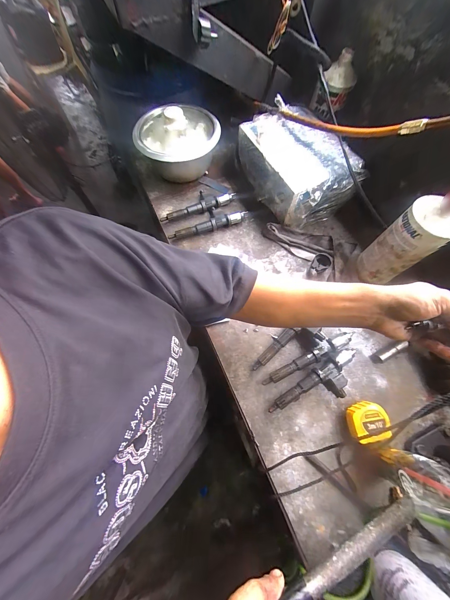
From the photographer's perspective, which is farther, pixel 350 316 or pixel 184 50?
pixel 184 50

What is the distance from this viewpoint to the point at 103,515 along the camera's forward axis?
0.570 feet

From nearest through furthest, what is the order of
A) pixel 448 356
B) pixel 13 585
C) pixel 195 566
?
pixel 13 585
pixel 448 356
pixel 195 566

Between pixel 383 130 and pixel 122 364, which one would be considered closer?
pixel 122 364

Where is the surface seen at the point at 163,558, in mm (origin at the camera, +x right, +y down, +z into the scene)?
(-271, 1137, 969)

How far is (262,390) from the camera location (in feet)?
1.44

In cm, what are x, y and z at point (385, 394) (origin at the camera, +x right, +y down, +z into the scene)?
(31.6, 18.6, 43.4)

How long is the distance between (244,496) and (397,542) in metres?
0.90

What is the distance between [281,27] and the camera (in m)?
0.43

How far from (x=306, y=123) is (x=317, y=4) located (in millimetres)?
263

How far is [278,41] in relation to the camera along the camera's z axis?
0.46 meters

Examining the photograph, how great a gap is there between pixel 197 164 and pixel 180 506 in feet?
5.00

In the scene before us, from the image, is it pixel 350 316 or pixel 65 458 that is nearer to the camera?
pixel 65 458

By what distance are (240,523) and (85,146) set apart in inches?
123.42

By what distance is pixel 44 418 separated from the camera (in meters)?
0.13

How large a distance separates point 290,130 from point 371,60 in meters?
0.20

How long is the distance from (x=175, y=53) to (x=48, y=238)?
53.3cm

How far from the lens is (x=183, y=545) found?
984mm

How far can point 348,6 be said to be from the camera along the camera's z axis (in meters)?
0.52

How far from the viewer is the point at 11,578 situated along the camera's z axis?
12.5 centimetres

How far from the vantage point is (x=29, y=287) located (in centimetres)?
15.4

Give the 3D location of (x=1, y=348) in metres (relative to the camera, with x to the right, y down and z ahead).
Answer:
(-0.133, 0.029, 0.131)

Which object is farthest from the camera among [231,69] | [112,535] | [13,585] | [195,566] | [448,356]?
[195,566]
